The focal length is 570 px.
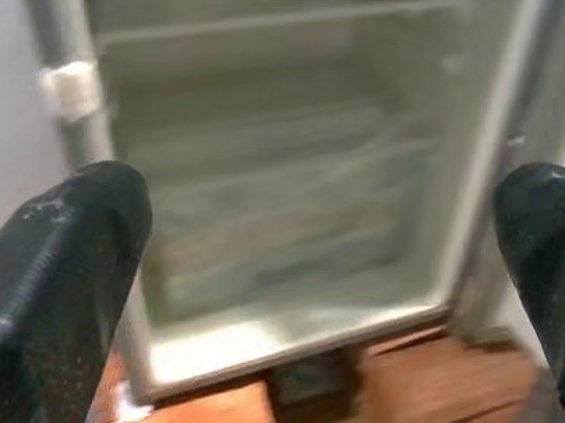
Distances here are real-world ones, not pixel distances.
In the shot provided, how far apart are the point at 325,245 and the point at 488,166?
10.03 inches

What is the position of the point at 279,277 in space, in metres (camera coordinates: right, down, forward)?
(-0.004, 0.088, 0.784)

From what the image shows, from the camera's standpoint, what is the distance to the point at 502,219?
3.91 inches

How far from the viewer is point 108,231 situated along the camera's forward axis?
0.080m

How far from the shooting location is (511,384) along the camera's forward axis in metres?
0.778

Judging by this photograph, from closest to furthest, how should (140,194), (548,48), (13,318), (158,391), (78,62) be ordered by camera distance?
(13,318), (140,194), (78,62), (548,48), (158,391)

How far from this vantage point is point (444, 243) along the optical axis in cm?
72.3

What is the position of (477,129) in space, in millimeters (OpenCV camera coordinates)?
(210, -89, 605)

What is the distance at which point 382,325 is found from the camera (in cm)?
77.2

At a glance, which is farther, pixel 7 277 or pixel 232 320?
pixel 232 320

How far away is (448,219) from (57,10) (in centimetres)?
51.0

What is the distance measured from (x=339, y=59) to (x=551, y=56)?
1.305 ft

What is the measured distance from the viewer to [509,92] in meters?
0.554

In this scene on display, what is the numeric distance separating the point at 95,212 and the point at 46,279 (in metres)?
0.015

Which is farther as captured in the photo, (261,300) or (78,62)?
(261,300)

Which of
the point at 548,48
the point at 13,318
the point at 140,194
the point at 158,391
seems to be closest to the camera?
the point at 13,318

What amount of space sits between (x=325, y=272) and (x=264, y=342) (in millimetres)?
132

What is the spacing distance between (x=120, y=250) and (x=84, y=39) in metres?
0.359

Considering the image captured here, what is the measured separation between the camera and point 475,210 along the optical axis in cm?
65.0

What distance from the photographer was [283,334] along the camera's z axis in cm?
75.2

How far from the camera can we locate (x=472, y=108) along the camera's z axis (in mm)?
613

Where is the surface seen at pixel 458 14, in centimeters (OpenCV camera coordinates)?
(18.8, -21.0, 59.0)

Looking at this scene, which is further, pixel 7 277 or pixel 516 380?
pixel 516 380
